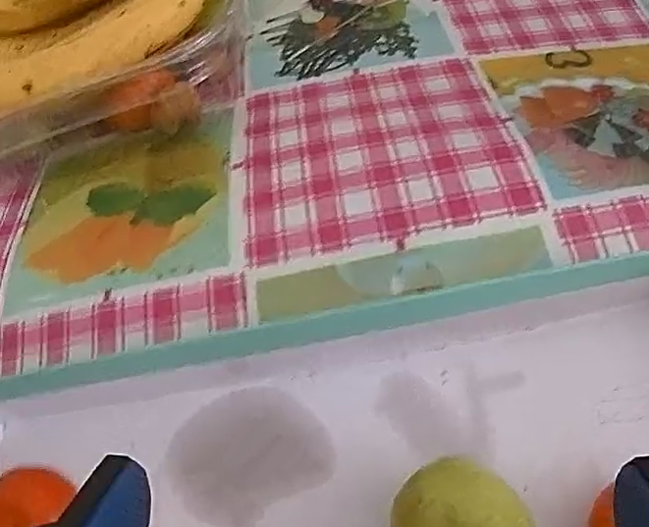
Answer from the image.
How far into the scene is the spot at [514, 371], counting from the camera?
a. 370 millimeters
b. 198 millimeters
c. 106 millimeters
b. 198 millimeters
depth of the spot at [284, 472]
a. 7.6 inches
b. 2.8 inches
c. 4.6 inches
a. 7.6 inches
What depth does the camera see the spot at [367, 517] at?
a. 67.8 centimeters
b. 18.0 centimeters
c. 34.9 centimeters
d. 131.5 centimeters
b. 18.0 centimeters
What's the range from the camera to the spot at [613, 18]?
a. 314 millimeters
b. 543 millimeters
a. 314 millimeters
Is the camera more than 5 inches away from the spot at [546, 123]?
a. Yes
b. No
a. Yes
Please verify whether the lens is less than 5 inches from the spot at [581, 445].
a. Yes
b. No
b. No
